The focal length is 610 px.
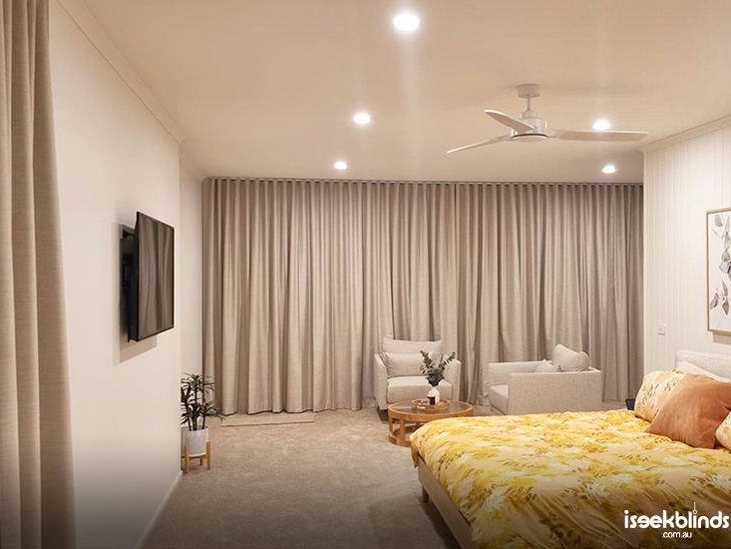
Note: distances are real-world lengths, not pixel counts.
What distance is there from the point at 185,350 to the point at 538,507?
4.00 m

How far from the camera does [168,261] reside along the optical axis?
158 inches

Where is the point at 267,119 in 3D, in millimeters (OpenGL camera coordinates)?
(-689, 1094, -4308)

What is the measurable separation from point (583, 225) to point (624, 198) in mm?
628

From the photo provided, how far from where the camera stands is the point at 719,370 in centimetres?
413

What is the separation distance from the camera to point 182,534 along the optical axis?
371 cm

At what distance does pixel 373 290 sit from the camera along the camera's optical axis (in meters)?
7.25

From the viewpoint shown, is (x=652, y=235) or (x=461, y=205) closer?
(x=652, y=235)

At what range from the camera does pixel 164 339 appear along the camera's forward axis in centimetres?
417

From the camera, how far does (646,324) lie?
206 inches

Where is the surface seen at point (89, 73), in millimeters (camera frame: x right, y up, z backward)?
(-1202, 874, -2659)

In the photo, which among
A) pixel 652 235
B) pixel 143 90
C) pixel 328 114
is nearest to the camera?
pixel 143 90

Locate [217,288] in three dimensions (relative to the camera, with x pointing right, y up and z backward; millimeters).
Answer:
(-1692, -166, -7003)

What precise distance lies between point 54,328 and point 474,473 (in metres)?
2.15

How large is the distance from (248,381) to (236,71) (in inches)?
172

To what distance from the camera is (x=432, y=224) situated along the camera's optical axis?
735 cm

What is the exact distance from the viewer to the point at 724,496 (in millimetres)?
2903

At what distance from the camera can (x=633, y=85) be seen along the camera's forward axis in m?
3.56

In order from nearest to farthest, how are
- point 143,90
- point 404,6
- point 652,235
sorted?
1. point 404,6
2. point 143,90
3. point 652,235

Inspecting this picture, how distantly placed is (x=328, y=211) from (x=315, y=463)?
10.3 feet

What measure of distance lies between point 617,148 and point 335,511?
381 cm

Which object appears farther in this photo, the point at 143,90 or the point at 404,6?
the point at 143,90

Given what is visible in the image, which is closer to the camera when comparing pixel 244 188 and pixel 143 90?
pixel 143 90
